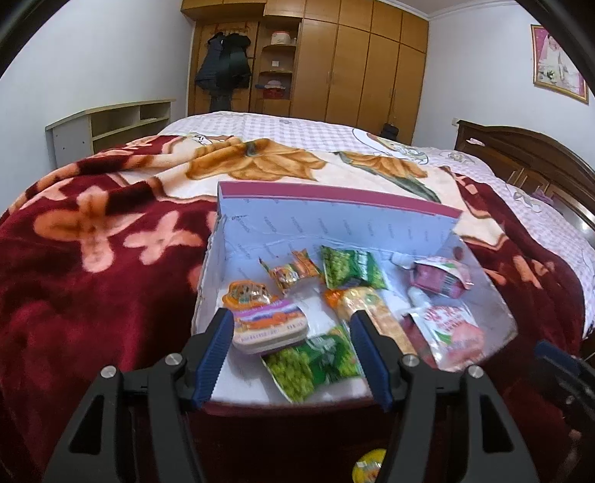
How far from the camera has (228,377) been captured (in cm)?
14.4

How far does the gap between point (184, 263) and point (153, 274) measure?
3.3cm

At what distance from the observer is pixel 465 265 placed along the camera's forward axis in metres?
0.232

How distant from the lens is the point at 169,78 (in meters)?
1.922

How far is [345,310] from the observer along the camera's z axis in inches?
7.41

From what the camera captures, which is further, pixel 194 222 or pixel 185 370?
pixel 194 222

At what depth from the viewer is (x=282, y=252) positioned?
0.236 metres

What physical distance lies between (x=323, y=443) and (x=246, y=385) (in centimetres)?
7.1

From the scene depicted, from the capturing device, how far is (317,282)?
8.45 inches

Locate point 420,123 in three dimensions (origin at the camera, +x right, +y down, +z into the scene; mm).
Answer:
(1554, -1502, 2396)

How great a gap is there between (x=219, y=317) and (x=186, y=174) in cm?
38.3

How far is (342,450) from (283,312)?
0.117 meters

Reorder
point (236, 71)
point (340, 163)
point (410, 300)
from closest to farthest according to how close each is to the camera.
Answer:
point (410, 300) → point (340, 163) → point (236, 71)

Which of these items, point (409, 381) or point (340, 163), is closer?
point (409, 381)

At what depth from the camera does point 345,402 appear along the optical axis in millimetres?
109

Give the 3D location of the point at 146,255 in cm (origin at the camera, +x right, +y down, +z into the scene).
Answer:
(-15.9, 1.3, 21.1)

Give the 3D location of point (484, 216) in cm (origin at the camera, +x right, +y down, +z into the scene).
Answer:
(49.1, -7.2, 47.1)

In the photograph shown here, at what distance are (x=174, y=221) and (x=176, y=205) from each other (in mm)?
57

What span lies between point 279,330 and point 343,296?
2.74 inches

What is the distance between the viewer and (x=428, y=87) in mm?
2118

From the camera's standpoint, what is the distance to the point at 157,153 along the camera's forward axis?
42.9 centimetres

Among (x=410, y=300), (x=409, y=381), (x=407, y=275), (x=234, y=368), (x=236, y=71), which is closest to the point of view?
(x=409, y=381)
